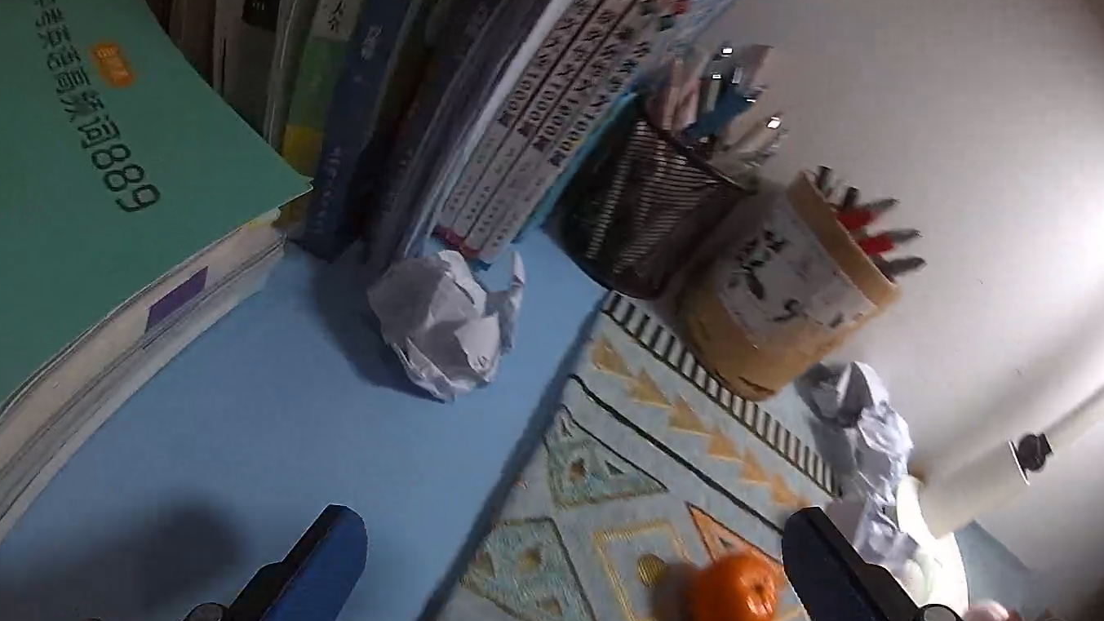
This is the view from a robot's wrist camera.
If a tool must reach the small orange at (733, 596) from the side not facing the crumpled paper ball, is that right or left, from the camera's view? right
If you subtract the horizontal image position of the small orange at (733, 596) from that of the crumpled paper ball, measured from the left edge, is the result positive? no
